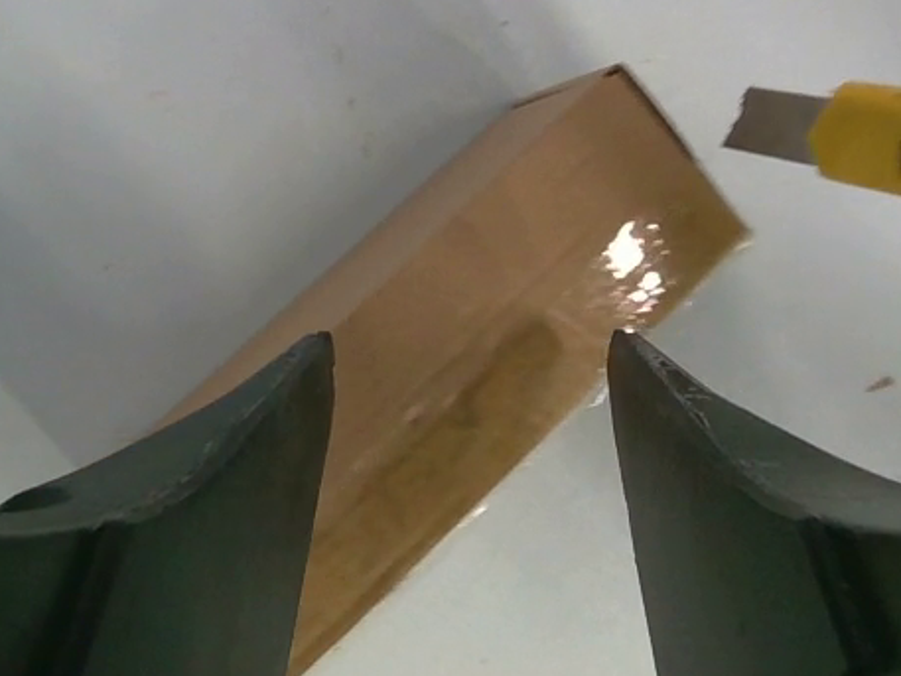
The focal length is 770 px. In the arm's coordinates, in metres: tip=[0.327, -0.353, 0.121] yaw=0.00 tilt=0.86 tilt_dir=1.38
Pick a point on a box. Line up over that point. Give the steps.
Box: pixel (574, 223)
Spot straight below the gripper: (452, 320)
Error right in the picture ≈ 0.028 m
Error up in the picture ≈ 0.020 m
Picture right, in the arm's axes = (cos(yaw), sin(yaw)) = (cos(0.00), sin(0.00)) = (1.000, 0.000)
Picture up, in the arm's axes = (-sin(yaw), cos(yaw)) = (0.000, 1.000)
Move = error right * picture right + error up * picture up = 0.028 * (1.000, 0.000) + 0.020 * (0.000, 1.000) = (0.028, 0.020) m
New position = tip + move = (0.327, -0.353) + (0.028, 0.020) = (0.355, -0.333) m
Length of the move = sqrt(0.028^2 + 0.020^2) = 0.034 m
Already lined up (within 0.02 m)? 0.034 >= 0.02, so no
